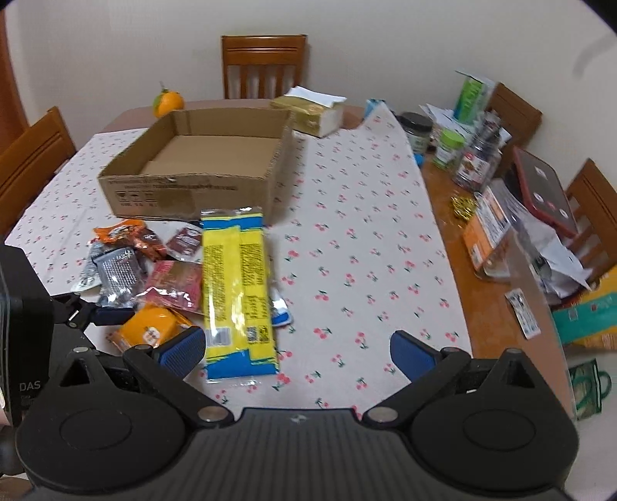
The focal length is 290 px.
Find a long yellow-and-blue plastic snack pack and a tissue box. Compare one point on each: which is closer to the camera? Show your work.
Long yellow-and-blue plastic snack pack: pixel (241, 348), depth ≈ 25.5 cm
Tissue box: pixel (313, 119), depth ≈ 51.7 cm
Depths: 25.5 < 51.7
Answer: long yellow-and-blue plastic snack pack
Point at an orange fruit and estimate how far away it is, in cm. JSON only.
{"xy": [168, 101], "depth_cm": 55.4}
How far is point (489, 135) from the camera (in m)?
0.384
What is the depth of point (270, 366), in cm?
25.5
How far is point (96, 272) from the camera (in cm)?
29.3
